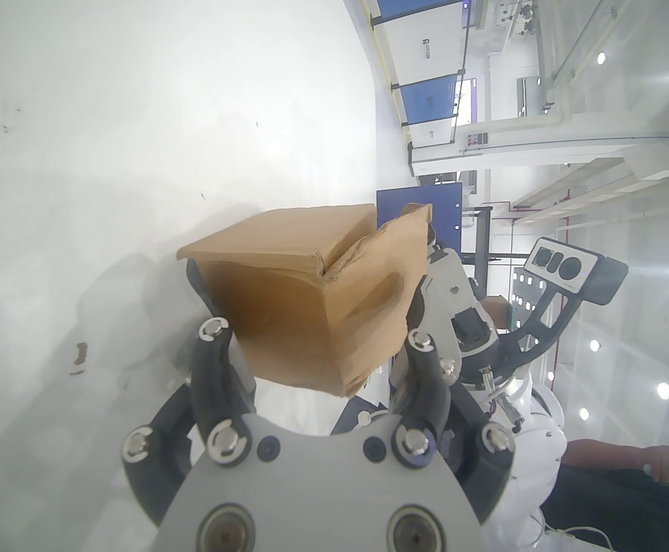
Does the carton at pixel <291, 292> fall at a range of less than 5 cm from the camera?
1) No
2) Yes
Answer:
1) No
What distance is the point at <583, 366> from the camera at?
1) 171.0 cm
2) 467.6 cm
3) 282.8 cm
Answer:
2) 467.6 cm
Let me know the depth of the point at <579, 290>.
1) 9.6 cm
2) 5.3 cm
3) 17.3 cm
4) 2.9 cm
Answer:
3) 17.3 cm
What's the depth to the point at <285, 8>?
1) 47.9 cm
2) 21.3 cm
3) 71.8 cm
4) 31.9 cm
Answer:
2) 21.3 cm
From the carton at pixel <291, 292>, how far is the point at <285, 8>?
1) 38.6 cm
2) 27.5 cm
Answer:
2) 27.5 cm
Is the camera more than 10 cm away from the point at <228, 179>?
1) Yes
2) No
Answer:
1) Yes
